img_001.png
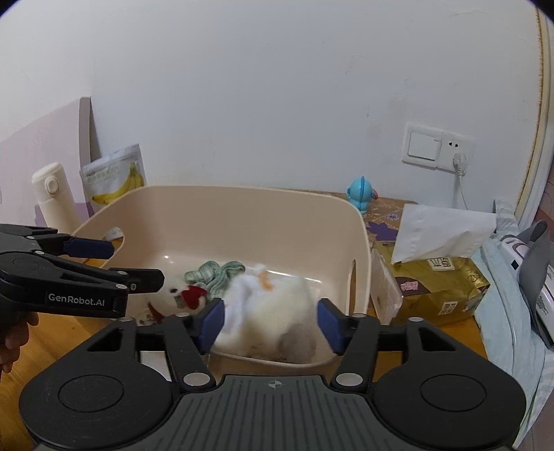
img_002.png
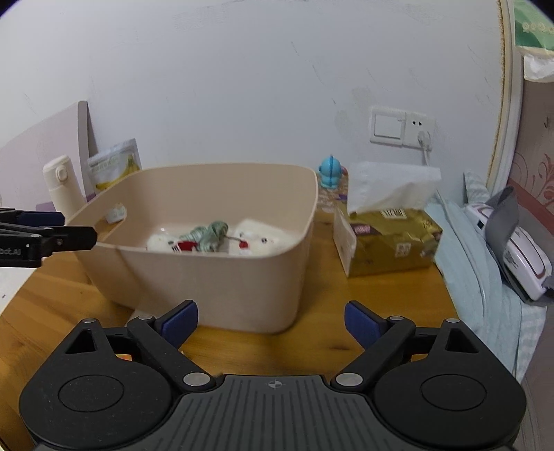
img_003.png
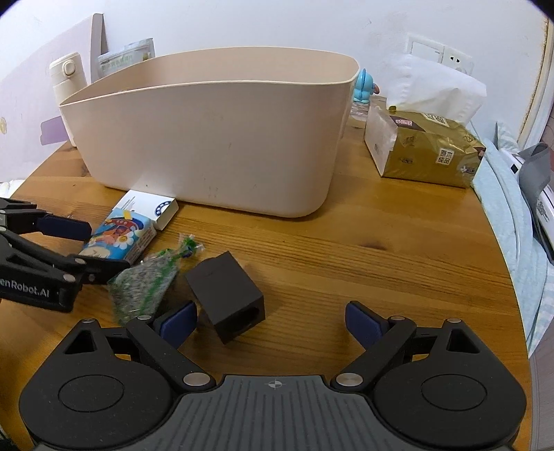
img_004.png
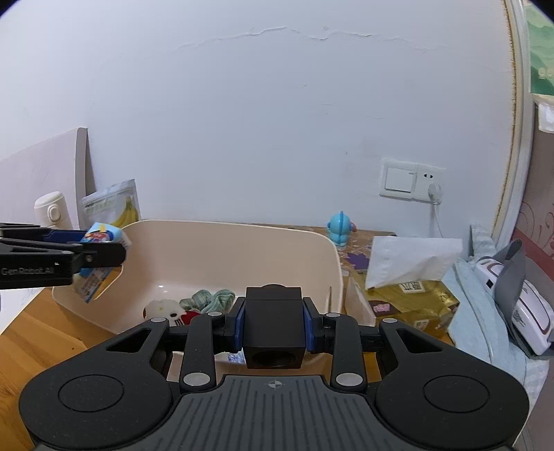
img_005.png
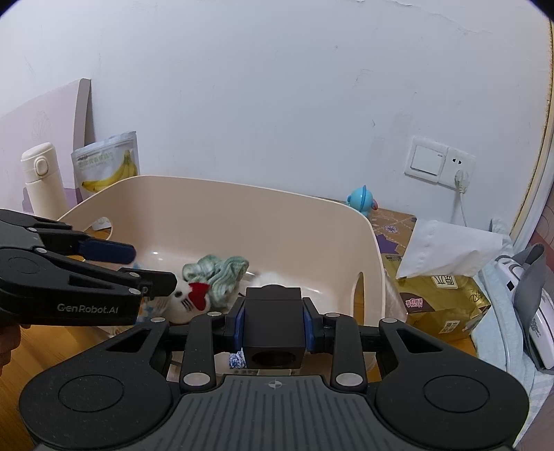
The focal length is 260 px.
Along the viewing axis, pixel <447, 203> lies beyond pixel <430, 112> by 10 centimetres.
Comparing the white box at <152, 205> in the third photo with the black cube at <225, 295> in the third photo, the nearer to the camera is the black cube.
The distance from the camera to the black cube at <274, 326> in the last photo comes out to 12 centimetres.
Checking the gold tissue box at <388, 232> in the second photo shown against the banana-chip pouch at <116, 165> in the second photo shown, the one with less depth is the gold tissue box.
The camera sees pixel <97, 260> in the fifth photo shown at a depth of 17 centimetres.
